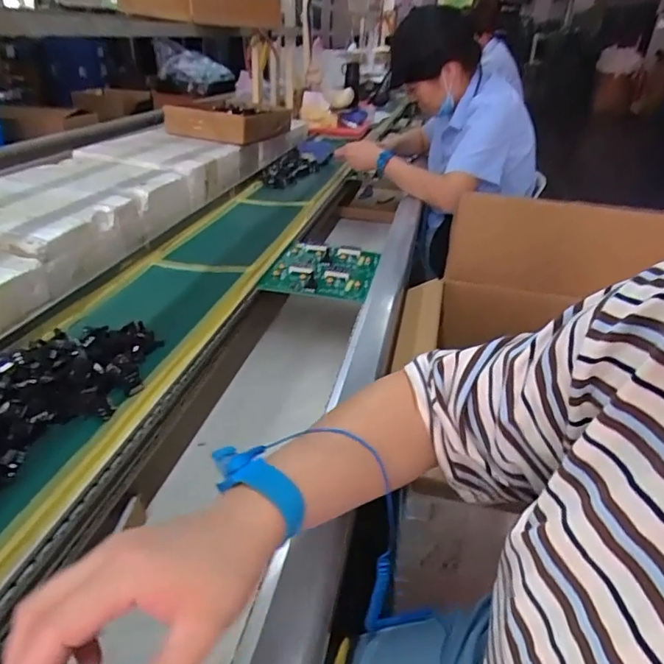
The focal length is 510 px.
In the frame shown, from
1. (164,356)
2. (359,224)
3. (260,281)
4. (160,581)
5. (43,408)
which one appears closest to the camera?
(160,581)

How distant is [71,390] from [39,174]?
0.673 m

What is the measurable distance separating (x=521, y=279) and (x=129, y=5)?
106.4cm

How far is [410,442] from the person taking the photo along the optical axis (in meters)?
0.378

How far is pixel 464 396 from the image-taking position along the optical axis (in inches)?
13.90

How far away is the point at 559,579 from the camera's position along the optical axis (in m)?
0.237

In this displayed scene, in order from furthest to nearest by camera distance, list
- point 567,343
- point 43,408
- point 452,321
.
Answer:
point 452,321 → point 43,408 → point 567,343

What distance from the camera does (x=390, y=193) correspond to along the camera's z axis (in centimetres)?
156.2

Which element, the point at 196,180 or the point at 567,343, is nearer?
the point at 567,343

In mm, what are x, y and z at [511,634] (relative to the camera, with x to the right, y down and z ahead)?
(89, 150, 253)

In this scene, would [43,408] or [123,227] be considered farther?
[123,227]

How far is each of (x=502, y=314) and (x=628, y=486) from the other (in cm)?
68.8

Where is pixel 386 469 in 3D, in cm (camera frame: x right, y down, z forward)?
(4.0, 10.1, 37.6)

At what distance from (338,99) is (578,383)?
6.422 ft

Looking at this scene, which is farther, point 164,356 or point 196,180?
point 196,180

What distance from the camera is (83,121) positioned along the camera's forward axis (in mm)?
2170

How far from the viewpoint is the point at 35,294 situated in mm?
687

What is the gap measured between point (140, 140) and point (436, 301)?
817mm

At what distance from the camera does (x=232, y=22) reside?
1.108m

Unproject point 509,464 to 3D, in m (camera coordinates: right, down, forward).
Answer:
(0.117, 0.087, 0.336)

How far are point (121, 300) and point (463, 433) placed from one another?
0.544 m

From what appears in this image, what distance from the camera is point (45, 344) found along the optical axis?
56.0 centimetres

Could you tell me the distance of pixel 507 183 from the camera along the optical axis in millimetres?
1243
